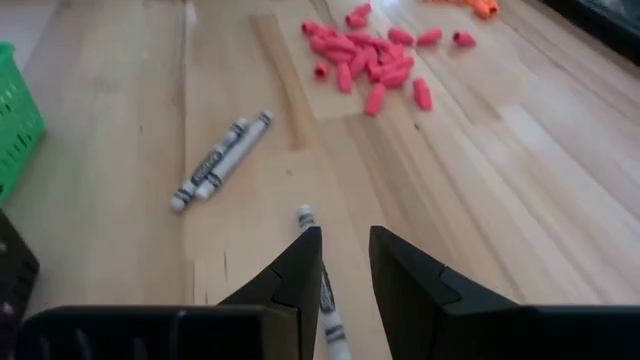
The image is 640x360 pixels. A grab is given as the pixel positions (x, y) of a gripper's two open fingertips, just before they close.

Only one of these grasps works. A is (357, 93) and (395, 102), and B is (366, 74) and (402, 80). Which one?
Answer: A

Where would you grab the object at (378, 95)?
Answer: [[352, 94], [399, 106]]

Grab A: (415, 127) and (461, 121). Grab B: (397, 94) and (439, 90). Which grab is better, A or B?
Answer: B

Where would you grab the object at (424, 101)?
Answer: [[391, 94], [446, 90]]

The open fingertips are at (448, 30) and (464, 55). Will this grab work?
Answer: Yes

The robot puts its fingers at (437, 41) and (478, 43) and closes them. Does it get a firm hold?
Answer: No

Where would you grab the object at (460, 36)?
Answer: [[448, 32], [467, 53]]

